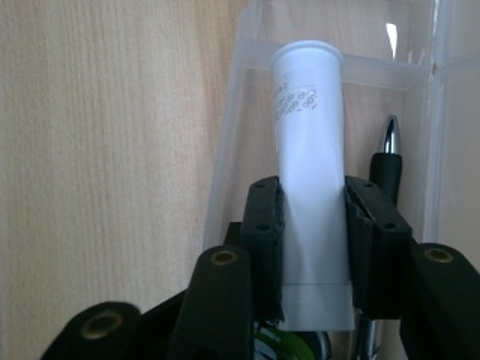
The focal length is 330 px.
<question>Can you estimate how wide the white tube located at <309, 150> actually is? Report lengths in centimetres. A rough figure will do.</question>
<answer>Roughly 2 cm.</answer>
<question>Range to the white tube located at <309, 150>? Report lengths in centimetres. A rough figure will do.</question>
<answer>Looks like 9 cm.</answer>
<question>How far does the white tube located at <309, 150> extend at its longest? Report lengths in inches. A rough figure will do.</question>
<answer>Looks like 3 in.</answer>
